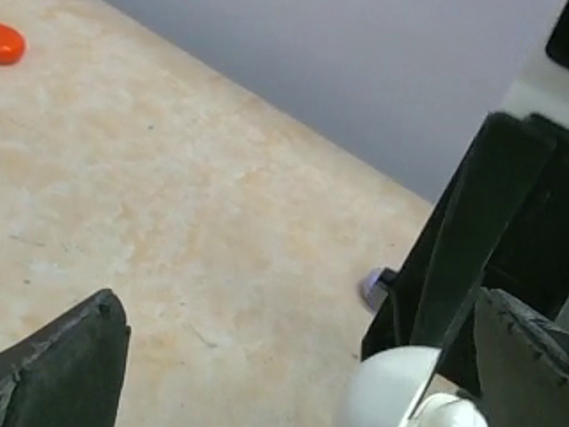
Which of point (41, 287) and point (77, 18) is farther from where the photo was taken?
point (77, 18)

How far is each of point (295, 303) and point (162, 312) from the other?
0.114 metres

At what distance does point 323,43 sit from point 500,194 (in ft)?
2.006

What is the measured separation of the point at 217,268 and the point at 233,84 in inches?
12.11

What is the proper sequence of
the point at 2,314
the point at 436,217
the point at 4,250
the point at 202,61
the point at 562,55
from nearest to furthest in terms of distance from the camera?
the point at 562,55, the point at 436,217, the point at 2,314, the point at 4,250, the point at 202,61

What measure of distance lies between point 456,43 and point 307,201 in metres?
0.238

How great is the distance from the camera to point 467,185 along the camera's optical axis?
0.704 ft

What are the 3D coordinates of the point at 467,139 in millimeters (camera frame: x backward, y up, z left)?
(-770, 83, -204)

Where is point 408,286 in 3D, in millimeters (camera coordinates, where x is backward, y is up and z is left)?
(-240, -25, -43)

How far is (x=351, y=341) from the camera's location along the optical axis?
552 millimetres

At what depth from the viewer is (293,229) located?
0.634 m

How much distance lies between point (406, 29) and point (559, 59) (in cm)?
55.4

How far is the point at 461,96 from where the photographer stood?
75.4cm

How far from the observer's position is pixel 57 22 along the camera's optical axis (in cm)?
74.5

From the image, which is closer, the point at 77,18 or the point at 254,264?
the point at 254,264

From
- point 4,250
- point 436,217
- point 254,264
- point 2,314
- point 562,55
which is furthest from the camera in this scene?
point 254,264

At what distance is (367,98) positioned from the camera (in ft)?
2.621

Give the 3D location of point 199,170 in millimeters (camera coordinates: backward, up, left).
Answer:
(-644, 39, 78)

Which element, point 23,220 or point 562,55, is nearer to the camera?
point 562,55

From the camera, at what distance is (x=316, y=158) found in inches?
29.35

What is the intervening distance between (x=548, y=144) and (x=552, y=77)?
0.084 feet

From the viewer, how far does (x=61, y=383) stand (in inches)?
4.28

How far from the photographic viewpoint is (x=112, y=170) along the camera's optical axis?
594mm
